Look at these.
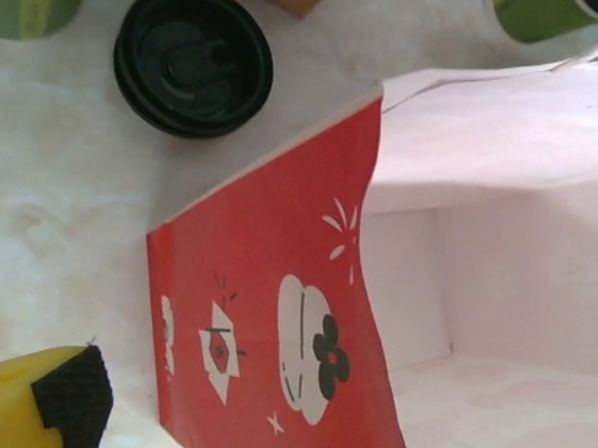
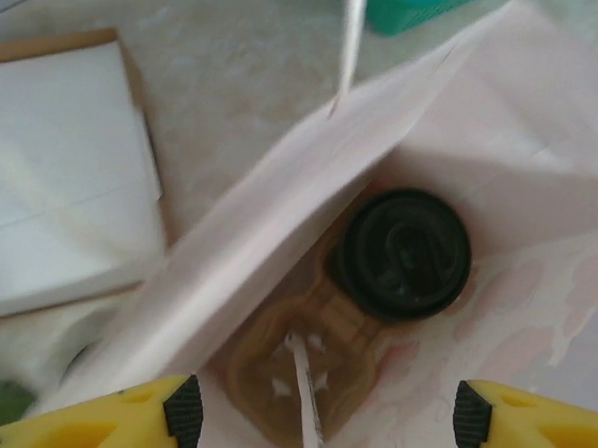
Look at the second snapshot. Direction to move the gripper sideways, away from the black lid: left.
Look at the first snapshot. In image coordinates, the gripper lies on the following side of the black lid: right.
